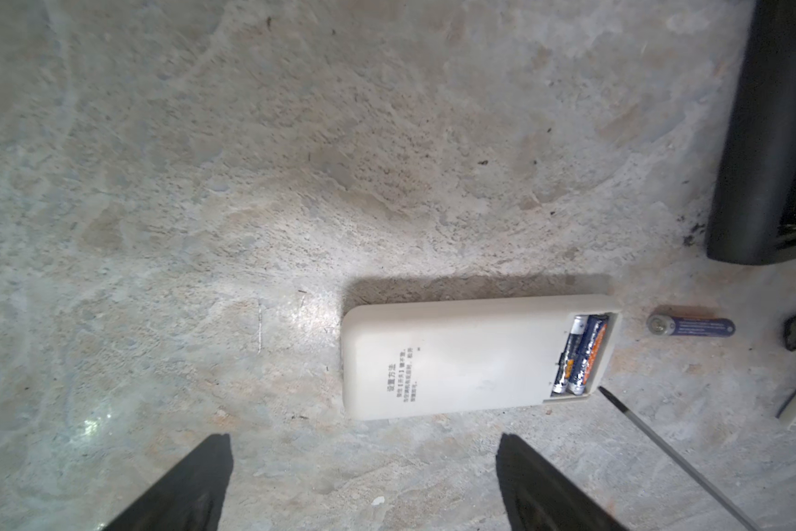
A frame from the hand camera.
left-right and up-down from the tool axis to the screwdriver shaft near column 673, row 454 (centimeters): right 21.5; down 11.1
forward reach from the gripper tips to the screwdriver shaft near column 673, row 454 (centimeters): 7.3
